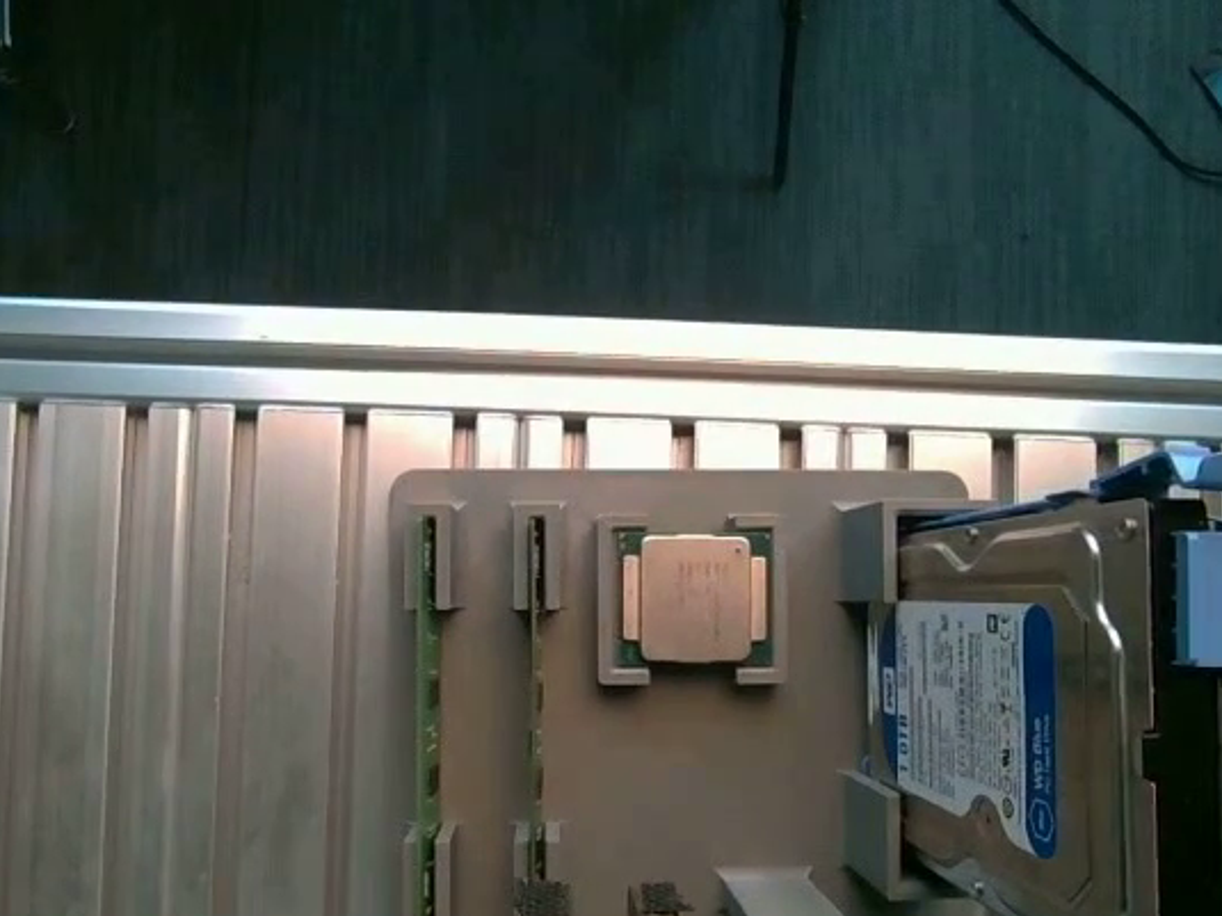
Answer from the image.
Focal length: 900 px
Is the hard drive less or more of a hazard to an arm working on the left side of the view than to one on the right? less
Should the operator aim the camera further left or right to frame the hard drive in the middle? right
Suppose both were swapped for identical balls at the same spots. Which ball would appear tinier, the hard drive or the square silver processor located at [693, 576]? the square silver processor
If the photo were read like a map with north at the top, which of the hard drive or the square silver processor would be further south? the hard drive
